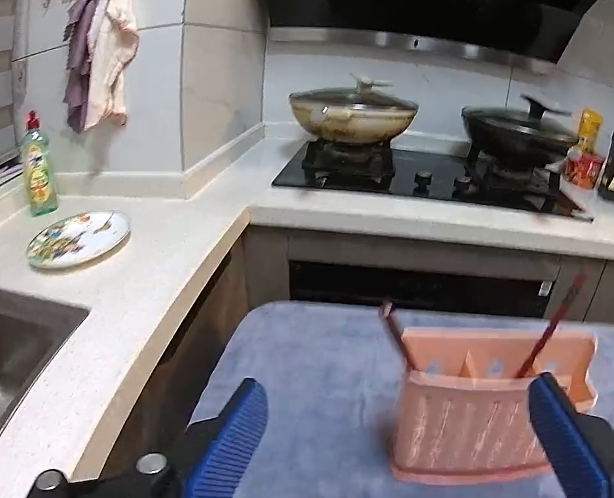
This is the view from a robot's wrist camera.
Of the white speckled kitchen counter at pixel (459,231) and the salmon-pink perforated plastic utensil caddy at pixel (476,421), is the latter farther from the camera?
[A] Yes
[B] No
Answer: [B]
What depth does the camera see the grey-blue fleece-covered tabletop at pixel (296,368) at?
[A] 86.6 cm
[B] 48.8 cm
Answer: [B]
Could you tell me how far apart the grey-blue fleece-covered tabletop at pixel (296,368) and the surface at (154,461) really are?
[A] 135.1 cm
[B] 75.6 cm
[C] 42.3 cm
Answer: [C]
